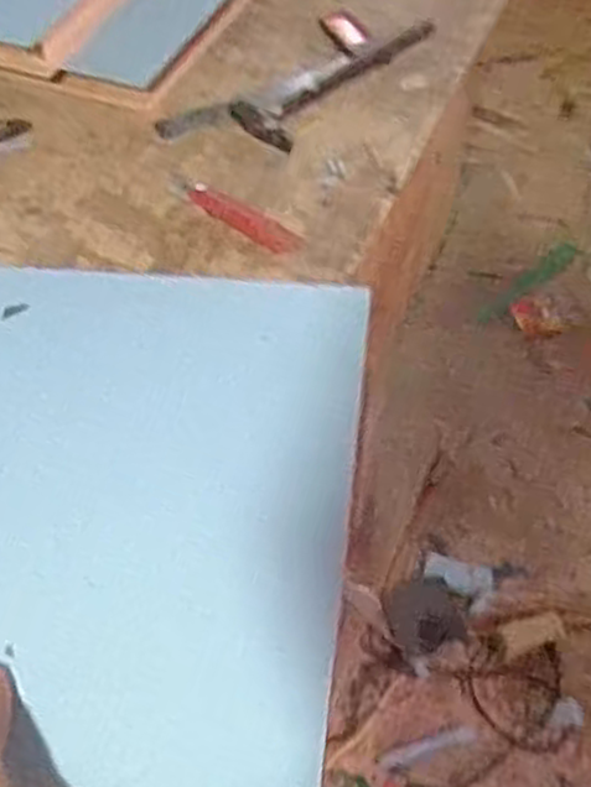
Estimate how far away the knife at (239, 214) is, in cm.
94.7
